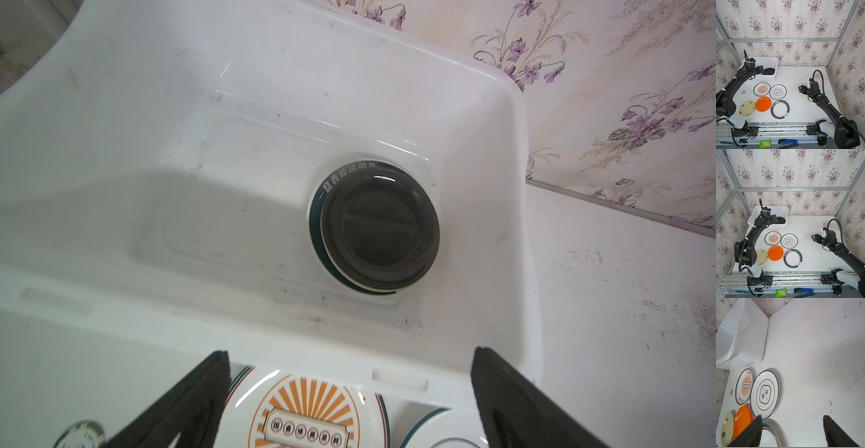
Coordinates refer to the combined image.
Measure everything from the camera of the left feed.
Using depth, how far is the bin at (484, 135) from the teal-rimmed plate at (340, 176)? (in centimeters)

Close to 18.7 cm.

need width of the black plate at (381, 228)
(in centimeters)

About 16.3 cm, judging by the image.

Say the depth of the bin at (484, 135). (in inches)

The bin at (484, 135) sits about 12.0 in away.

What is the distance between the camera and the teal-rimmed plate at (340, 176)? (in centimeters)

35.0 cm from the camera.

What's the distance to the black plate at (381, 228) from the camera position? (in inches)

I'd estimate 12.5 in.

